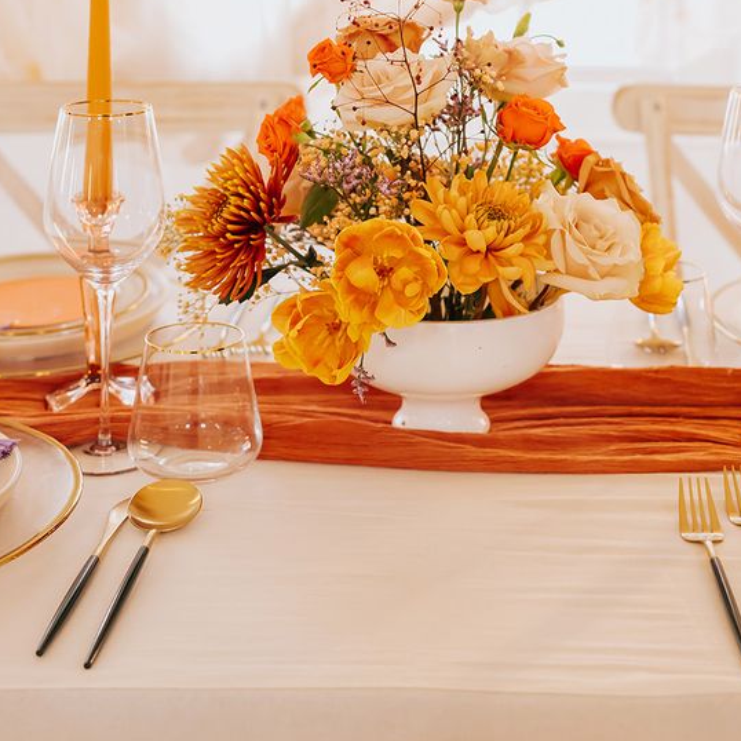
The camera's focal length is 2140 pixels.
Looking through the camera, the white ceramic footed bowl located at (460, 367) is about 129cm away.
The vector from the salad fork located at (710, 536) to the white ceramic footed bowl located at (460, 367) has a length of 19cm.
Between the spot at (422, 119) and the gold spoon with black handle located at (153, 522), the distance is 28cm.
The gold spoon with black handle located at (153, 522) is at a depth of 120cm.
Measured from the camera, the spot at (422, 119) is 125cm away.
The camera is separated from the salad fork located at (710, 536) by 119cm.
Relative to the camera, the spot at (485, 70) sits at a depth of 127cm.
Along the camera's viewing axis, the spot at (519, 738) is 106cm out.
